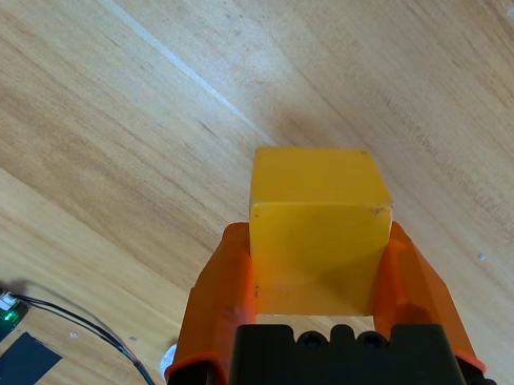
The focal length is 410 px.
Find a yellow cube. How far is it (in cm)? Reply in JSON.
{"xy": [320, 224], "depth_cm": 11.8}
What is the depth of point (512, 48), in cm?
16.2
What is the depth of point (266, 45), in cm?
16.1
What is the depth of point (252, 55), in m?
0.163
